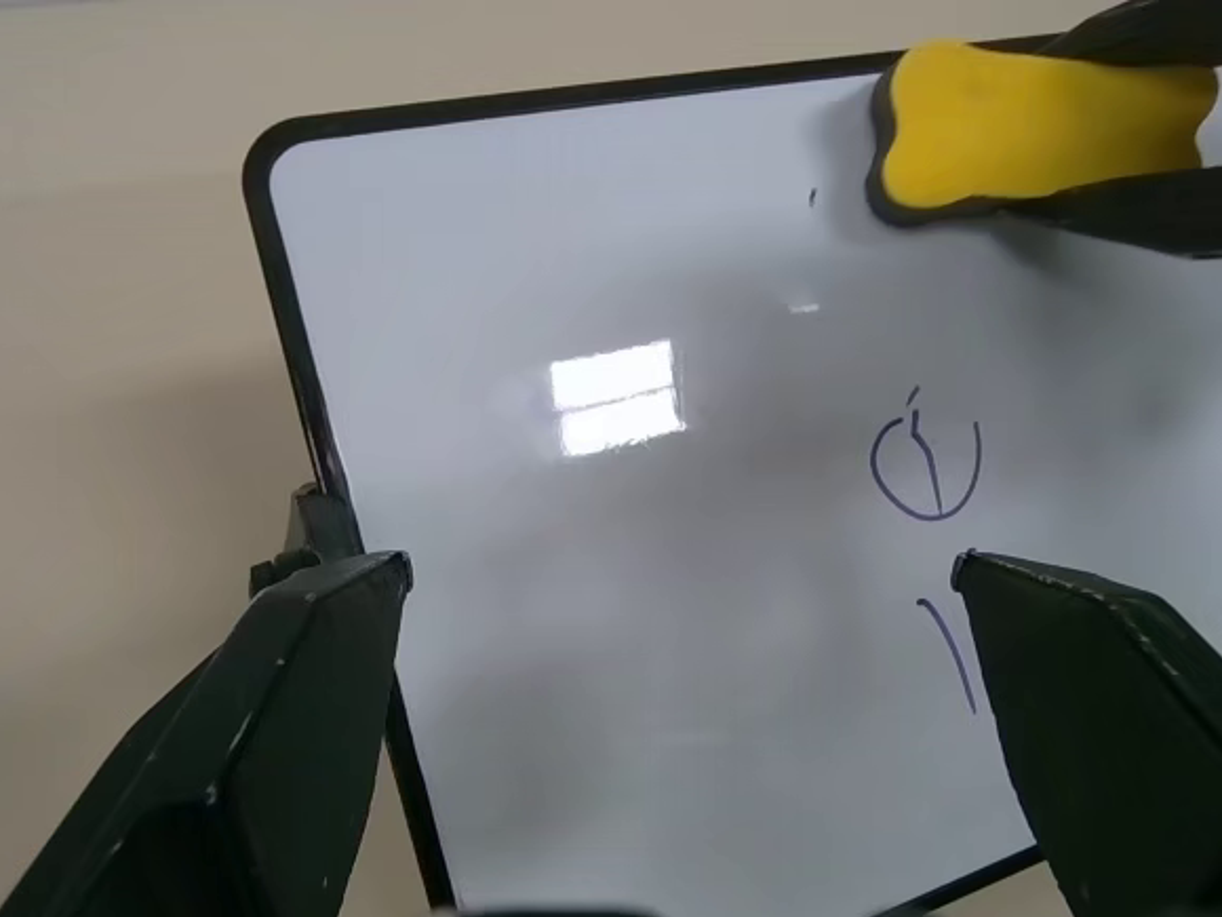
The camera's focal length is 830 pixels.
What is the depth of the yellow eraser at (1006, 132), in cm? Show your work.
True span: about 7.0 cm
Edges: (877, 132), (1195, 132)
Span in the image = 1195 - 877 = 318 px
Distance from the camera = focal length * true span / span in the image = 830 * 7.0 / 318 = 18.3 cm
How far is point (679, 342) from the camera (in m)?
0.179
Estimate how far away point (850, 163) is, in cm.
19.3
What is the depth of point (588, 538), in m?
0.172
